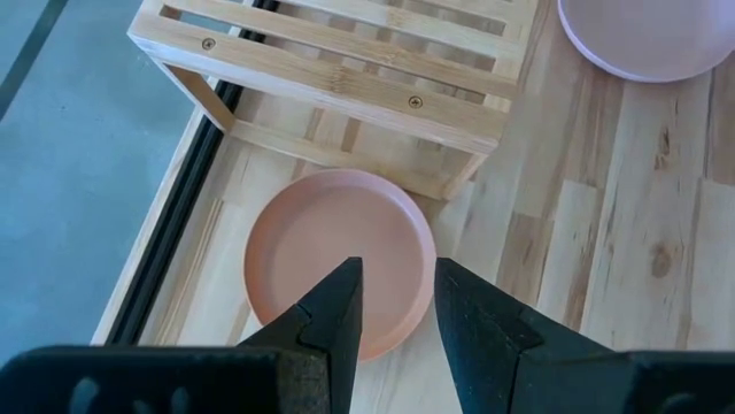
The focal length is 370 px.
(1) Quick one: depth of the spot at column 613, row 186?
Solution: Around 38.5 cm.
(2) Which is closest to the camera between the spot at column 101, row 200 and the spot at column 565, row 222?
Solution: The spot at column 565, row 222.
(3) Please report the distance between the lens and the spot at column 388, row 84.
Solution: Around 23.2 cm.
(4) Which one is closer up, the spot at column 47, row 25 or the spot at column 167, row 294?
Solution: The spot at column 167, row 294.
